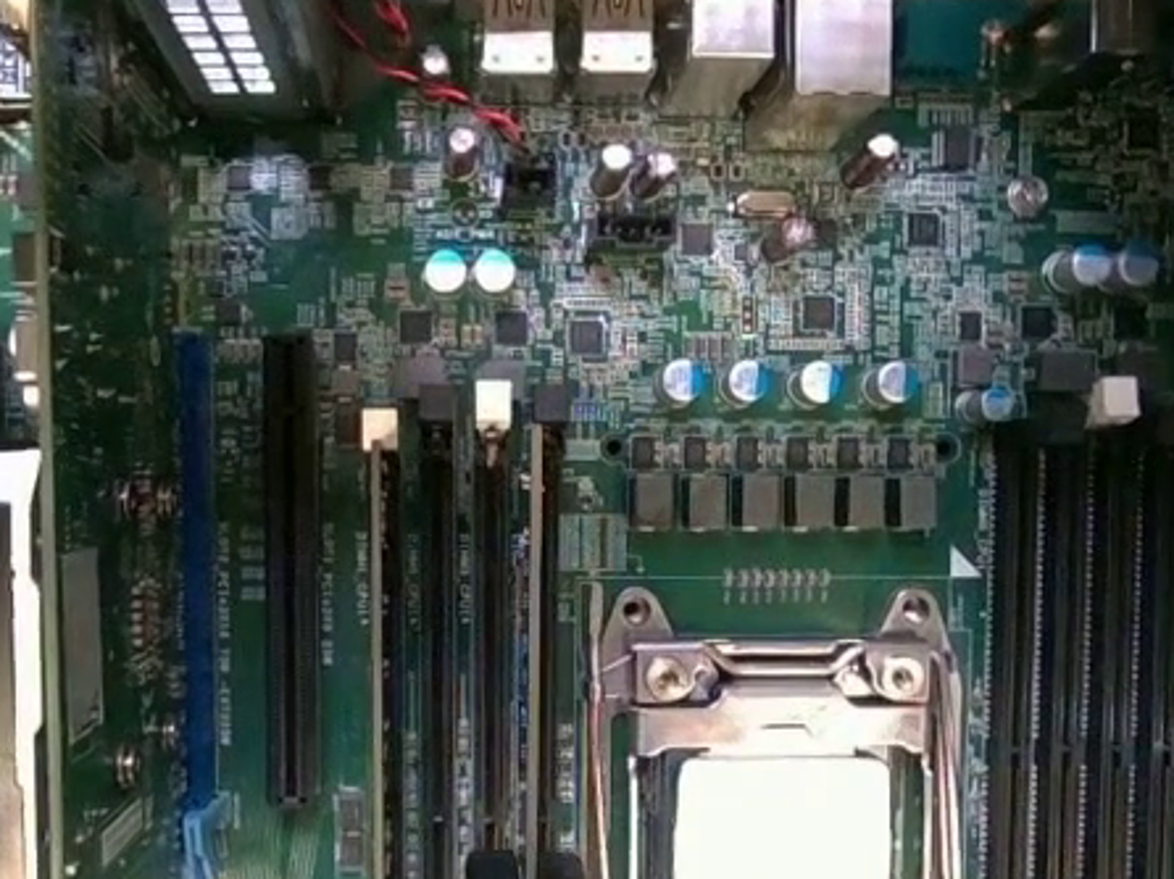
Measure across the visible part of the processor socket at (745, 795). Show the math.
Real span ≈ 7.3 cm
Endpoints: (590, 794), (959, 797)
Span in the image = √((959 − 590)² + (797 − 794)²) = 369 px
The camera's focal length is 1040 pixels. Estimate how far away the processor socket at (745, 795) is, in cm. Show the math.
Depth = focal length × real span ÷ span in the image = 1040 × 7.3 ÷ 369 = 20.6 cm
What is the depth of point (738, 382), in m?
0.196
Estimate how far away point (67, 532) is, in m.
0.138
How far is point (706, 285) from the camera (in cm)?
20.3
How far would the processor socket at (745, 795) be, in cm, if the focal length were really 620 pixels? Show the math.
Depth = focal length × real span ÷ span in the image = 620 × 7.3 ÷ 369 = 12.3 cm
